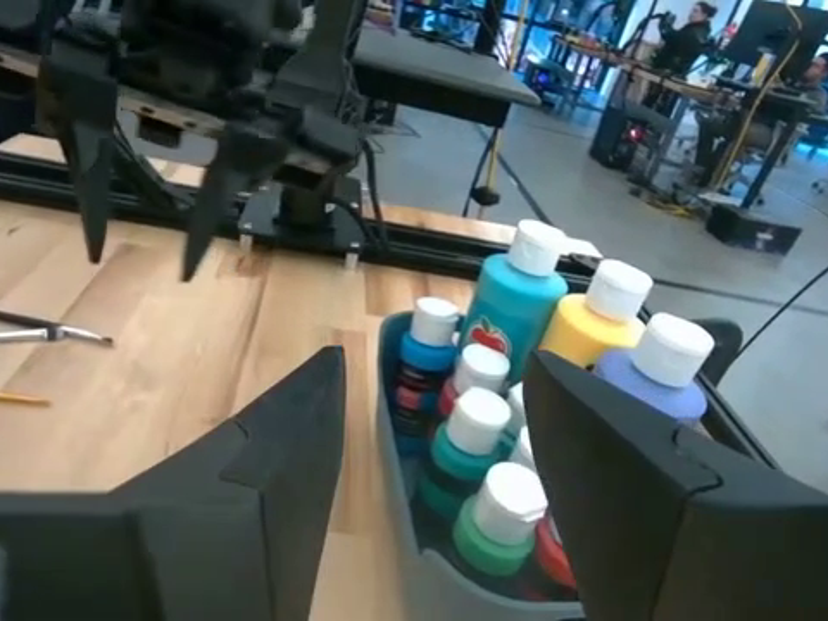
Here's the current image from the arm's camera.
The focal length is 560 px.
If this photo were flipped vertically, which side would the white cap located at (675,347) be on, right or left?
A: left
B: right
B
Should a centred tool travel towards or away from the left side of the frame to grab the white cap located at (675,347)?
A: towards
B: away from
B
